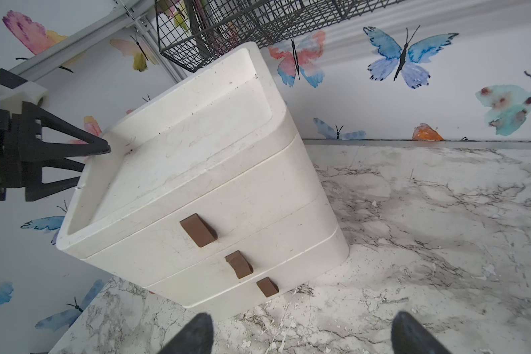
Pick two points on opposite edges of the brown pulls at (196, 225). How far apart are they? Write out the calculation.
Real span: about 3.5 cm
Endpoints: (188, 216), (210, 243)
Span in pixels = sqrt((210 - 188)^2 + (243 - 216)^2) = 35 px
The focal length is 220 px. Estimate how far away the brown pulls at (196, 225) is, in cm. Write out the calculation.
Distance from the camera = focal length * real span / span in pixels = 220 * 3.5 / 35 = 22.0 cm
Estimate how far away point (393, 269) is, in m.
0.330
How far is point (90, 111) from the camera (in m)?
0.555
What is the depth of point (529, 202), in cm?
31.3
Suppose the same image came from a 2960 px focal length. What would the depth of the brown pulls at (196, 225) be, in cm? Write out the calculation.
Distance from the camera = focal length * real span / span in pixels = 2960 * 3.5 / 35 = 296.0 cm
